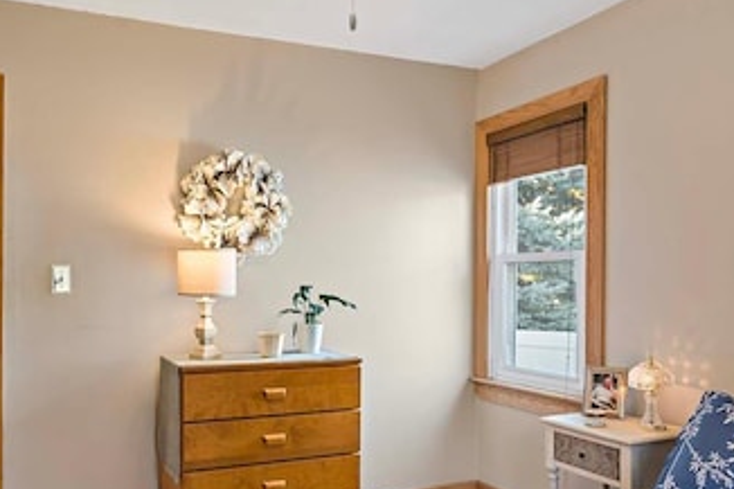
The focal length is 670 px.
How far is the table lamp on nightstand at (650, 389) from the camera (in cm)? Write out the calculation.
Edge pixels: (638, 362), (663, 425)
Actual span ≈ 26.9 cm
Apparent span = √((663 − 638)² + (425 − 362)²) = 68 px
Depth = focal length × actual span ÷ apparent span = 670 × 26.9 ÷ 68 = 265.0 cm
